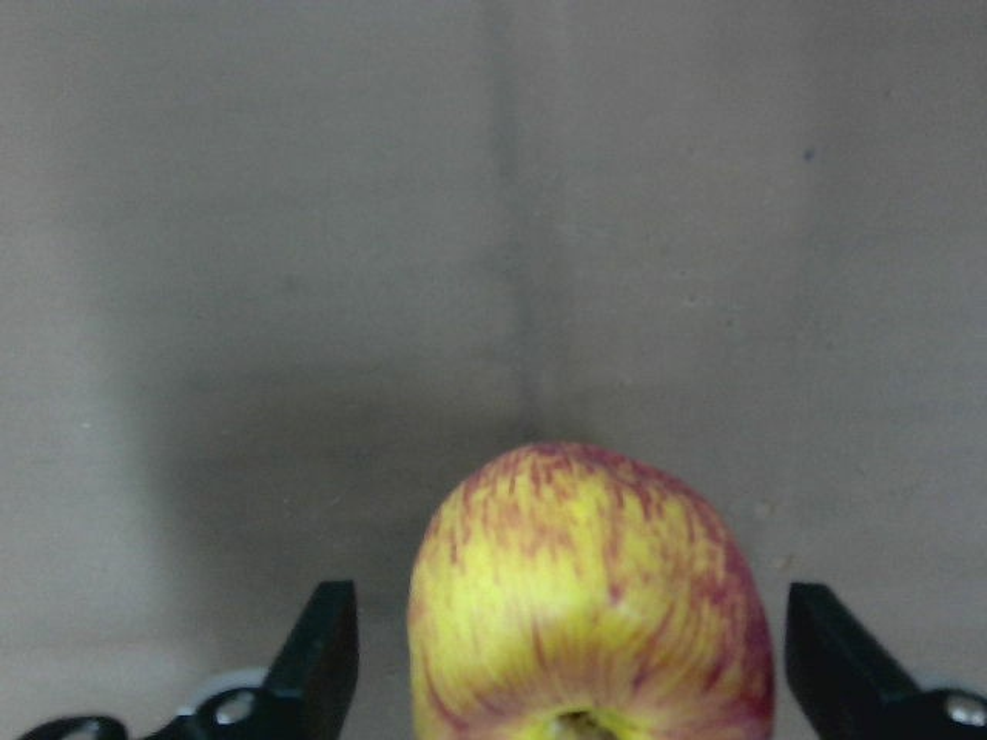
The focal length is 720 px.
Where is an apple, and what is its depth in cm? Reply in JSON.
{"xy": [583, 602], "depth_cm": 10.7}
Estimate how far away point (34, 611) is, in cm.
18.4
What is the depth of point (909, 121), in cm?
14.9
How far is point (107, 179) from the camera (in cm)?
15.9
